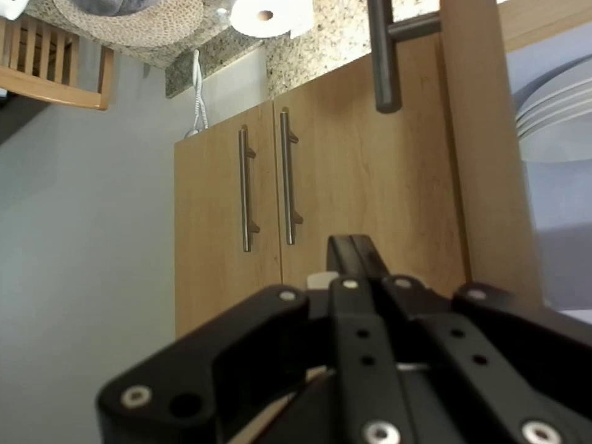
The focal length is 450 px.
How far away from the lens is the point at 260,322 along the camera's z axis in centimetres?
10.7

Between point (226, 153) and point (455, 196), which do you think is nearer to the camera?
point (455, 196)

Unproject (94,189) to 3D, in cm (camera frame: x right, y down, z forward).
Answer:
(-85.3, -13.7, 186.6)

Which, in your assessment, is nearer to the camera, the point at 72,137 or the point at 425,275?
the point at 425,275

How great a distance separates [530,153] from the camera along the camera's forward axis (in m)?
0.650

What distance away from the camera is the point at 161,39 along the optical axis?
1.284 meters

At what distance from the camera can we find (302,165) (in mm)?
691

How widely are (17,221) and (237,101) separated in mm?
1794

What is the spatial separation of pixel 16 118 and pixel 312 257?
8.643ft

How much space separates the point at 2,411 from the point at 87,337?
947 millimetres

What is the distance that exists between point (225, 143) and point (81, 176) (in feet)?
4.621

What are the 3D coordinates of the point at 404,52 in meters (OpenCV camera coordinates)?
(0.139, -0.219, 0.593)

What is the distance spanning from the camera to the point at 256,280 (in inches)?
28.43

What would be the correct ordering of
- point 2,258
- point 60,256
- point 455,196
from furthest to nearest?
point 2,258, point 60,256, point 455,196

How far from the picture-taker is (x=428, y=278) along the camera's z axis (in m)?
0.544

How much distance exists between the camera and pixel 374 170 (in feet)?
1.992

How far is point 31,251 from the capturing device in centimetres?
222.3
